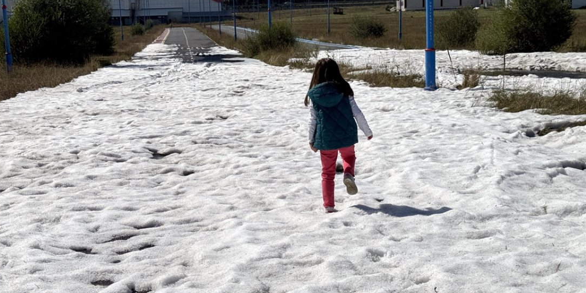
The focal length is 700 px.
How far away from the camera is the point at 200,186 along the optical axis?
26.4 ft

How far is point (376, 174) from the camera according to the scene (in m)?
8.28

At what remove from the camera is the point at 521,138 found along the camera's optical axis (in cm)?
1003

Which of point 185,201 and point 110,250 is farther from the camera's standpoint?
point 185,201

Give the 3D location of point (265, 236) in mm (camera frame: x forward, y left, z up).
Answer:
(5884, 233, -753)

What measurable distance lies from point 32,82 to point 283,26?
58.9ft

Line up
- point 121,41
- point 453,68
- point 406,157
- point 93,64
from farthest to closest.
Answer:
point 121,41
point 93,64
point 453,68
point 406,157

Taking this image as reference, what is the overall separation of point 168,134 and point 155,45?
162 ft

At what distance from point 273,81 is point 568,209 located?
14985 millimetres

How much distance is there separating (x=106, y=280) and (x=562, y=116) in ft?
27.4

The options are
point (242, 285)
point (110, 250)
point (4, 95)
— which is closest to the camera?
point (242, 285)

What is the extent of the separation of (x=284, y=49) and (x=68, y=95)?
17468 millimetres

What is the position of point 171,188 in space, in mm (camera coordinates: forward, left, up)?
(7972, 1391, -476)

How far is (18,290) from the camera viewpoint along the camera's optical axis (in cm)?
464

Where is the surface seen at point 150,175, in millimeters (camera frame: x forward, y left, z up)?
(8670, 1768, -358)

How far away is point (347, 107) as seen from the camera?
6.72 meters

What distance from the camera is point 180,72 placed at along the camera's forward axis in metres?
27.1

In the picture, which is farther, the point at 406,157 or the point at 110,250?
the point at 406,157

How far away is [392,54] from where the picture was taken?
3429 centimetres

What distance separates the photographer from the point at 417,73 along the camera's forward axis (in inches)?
807

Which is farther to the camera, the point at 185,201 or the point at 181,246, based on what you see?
the point at 185,201

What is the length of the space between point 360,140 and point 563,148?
2.79 metres

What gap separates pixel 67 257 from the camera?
17.9 feet
